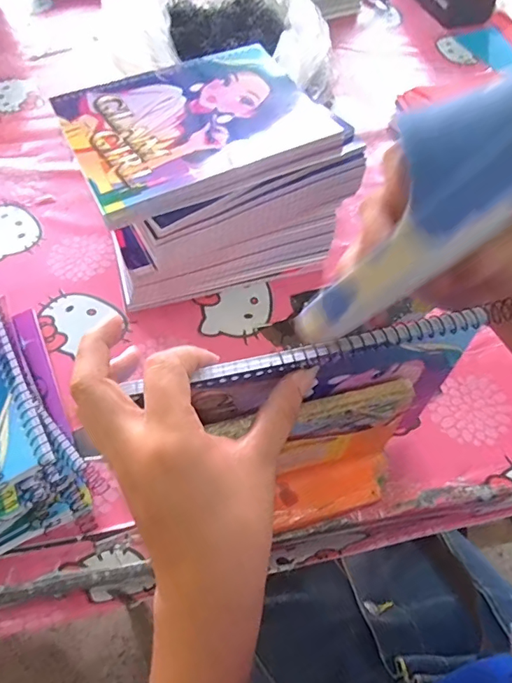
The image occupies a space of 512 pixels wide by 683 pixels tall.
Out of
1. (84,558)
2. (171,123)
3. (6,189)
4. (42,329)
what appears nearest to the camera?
(84,558)

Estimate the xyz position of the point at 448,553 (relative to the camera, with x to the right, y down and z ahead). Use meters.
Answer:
(0.193, 0.214, 0.480)

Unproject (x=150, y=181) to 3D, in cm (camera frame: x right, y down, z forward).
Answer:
(-7.8, -11.8, 35.2)

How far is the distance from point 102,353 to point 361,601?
0.371 meters

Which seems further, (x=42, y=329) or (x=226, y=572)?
(x=42, y=329)

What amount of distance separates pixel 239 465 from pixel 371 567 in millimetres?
333

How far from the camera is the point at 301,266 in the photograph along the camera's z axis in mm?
471

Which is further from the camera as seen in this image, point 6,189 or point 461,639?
point 6,189

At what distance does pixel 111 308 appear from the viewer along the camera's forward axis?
450mm

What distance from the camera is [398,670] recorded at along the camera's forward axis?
409 mm

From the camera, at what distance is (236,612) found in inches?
7.96

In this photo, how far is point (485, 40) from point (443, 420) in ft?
2.112

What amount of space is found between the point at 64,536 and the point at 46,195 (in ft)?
1.218

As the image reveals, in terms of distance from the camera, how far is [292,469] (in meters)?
0.358

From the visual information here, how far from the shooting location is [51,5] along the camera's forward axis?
0.778 metres

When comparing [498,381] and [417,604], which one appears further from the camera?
[417,604]

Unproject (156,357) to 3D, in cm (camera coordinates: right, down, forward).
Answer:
(-4.6, 0.7, 22.0)

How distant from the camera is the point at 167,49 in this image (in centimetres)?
53.2

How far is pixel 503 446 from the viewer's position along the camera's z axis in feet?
1.250

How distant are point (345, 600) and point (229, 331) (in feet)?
0.909

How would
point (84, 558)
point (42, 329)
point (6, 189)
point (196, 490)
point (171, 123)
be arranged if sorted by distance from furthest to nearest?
point (6, 189) → point (42, 329) → point (171, 123) → point (84, 558) → point (196, 490)

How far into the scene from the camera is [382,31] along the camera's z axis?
2.475ft

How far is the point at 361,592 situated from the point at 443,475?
6.72 inches
